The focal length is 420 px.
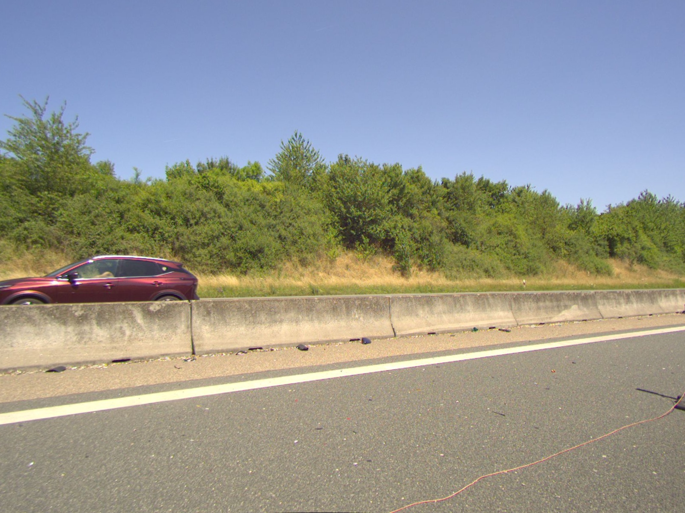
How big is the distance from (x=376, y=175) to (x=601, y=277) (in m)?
28.0

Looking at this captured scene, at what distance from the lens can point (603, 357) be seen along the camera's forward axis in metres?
6.99

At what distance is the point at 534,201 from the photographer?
178 feet

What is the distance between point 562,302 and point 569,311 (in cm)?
29

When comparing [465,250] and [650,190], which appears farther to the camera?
[650,190]

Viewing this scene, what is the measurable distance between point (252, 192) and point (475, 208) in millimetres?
31329

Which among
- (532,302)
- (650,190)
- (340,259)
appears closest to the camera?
(532,302)

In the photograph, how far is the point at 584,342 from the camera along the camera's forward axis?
817 centimetres

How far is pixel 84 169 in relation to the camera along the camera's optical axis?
1044 inches

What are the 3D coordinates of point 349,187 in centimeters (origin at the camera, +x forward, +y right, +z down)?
(3589, 57, -564)

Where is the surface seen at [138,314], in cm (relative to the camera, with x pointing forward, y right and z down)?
(612, -302, 83)

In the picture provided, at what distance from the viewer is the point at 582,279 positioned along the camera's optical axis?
46594mm

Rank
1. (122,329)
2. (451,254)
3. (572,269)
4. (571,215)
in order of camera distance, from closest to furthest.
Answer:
(122,329) < (451,254) < (572,269) < (571,215)

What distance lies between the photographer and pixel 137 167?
2957cm

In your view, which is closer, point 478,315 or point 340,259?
point 478,315

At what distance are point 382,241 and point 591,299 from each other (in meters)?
27.5

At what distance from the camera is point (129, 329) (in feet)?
19.6

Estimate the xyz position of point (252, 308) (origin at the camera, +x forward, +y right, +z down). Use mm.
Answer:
(7103, -1530, 857)

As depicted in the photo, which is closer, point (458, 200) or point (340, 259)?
point (340, 259)

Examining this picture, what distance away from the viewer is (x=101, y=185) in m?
27.4

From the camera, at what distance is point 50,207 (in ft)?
83.1

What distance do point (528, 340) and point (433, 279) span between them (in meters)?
25.5

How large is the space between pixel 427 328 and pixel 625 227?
69.7 m
